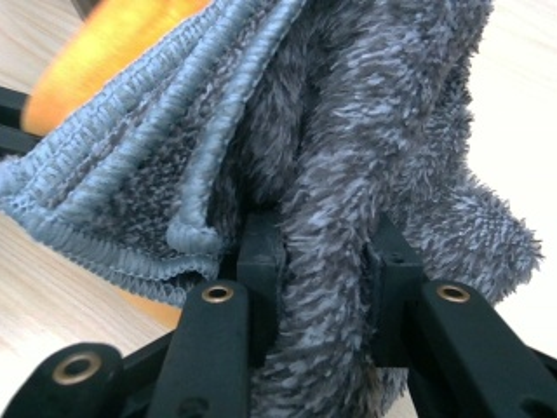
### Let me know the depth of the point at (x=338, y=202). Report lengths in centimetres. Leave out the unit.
8.3

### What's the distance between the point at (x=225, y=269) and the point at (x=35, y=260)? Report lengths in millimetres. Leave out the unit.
162

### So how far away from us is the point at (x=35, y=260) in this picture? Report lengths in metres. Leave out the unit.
0.199

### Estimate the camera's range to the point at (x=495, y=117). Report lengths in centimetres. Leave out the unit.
25.8

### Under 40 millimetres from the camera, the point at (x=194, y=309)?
no

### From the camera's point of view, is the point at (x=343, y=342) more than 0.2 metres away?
no

